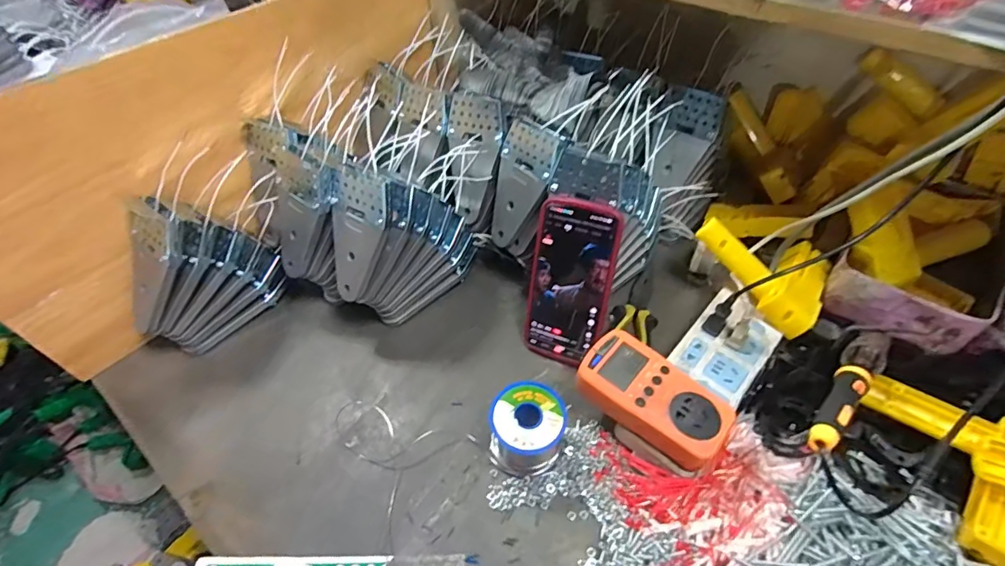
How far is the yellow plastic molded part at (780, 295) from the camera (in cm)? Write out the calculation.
Opposite edges: (710, 217), (806, 332)
Physical size across the view ≈ 16.3 cm
Apparent size = √((806 - 710)² + (332 - 217)²) = 150 px
Focal length ≈ 490 px
Distance = focal length · physical size / apparent size = 490 · 16.3 / 150 = 53.2 cm
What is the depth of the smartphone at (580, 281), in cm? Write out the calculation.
Opposite edges: (585, 199), (555, 360)
Physical size across the view ≈ 16.4 cm
Apparent size = √((585 - 555)² + (360 - 199)²) = 164 px
Distance = focal length · physical size / apparent size = 490 · 16.4 / 164 = 49.0 cm
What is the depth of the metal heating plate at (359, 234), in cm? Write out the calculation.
Opposite edges: (365, 171), (346, 302)
Physical size across the view ≈ 12.9 cm
Apparent size = √((365 - 346)² + (302 - 171)²) = 132 px
Distance = focal length · physical size / apparent size = 490 · 12.9 / 132 = 47.9 cm
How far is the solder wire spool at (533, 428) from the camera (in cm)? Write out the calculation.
Opposite edges: (528, 380), (528, 475)
Physical size across the view ≈ 8.6 cm
Apparent size = 475 - 380 = 95 px
Distance = focal length · physical size / apparent size = 490 · 8.6 / 95 = 44.4 cm
